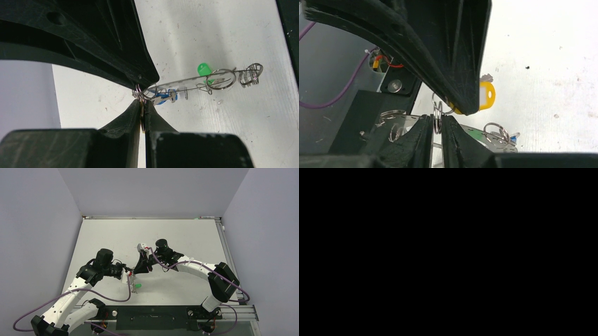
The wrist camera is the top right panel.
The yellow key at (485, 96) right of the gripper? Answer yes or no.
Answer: yes
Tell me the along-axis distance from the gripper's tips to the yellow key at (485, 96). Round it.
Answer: about 0.02 meters
